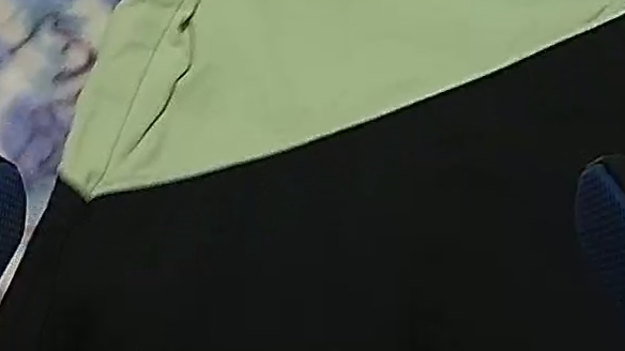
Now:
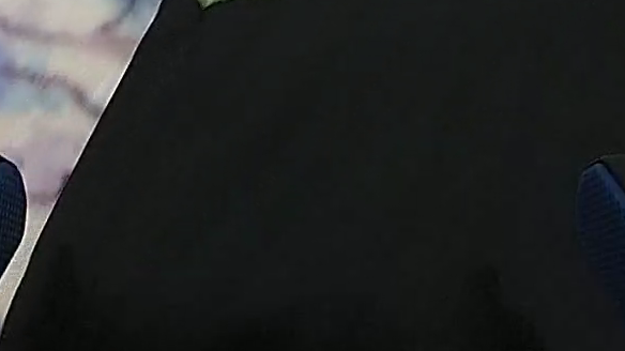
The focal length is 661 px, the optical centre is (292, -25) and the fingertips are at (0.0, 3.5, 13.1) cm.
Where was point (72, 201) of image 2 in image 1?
out of view
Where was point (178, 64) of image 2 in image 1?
[67, 256]
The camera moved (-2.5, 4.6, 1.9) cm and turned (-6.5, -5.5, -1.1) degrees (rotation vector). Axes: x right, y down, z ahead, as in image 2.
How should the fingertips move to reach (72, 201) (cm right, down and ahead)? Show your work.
Same point in image 1: out of view, so can't triangulate
Depth ≈ 17.3 cm
Right of the camera ≈ -6.3 cm
Down from the camera ≈ 6.4 cm
Offset = (right, down, depth) - fingertips = (-6.3, 6.4, 17.3) - (0.0, 3.5, 13.1) = (-6.3, 2.9, 4.2) cm
If I closed now, would that point be between the fingertips? no
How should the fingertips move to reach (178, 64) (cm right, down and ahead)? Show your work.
Same point in image 1: (67, 256)
Lens distortion: too large to triangulate
Depth ≈ 20.9 cm
Right of the camera = (x - centre x) * depth / focal length = (178 - 292) * 20.9 / 661 = -3.6 cm
Down from the camera = (y - centre y) * depth / focal length = (64 - (-25)) * 20.9 / 661 = 2.8 cm
Offset = (right, down, depth) - fingertips = (-3.6, 2.8, 20.9) - (0.0, 3.5, 13.1) = (-3.6, -0.7, 7.8) cm
If I closed now, would that point be between the fingertips? no
